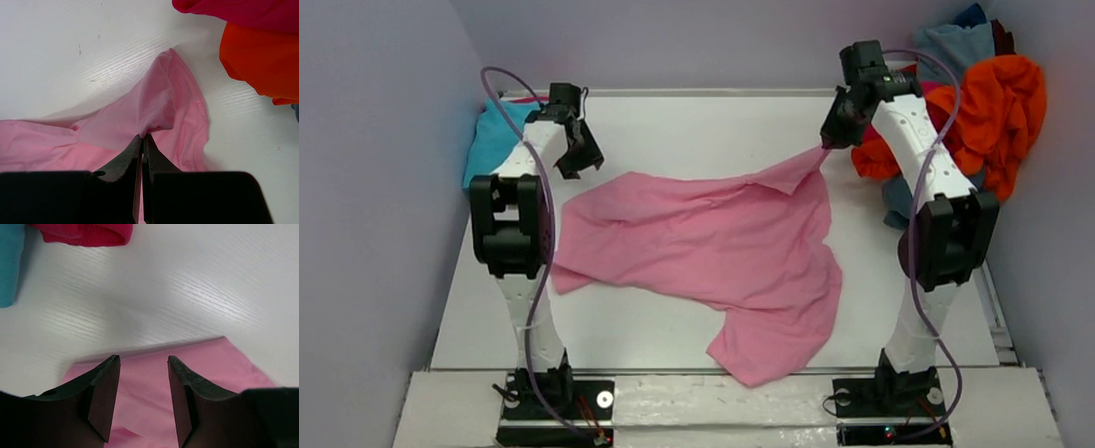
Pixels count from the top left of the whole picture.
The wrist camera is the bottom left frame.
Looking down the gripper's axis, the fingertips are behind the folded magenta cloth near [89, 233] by 6.9 centimeters.
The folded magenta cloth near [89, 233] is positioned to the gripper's left.
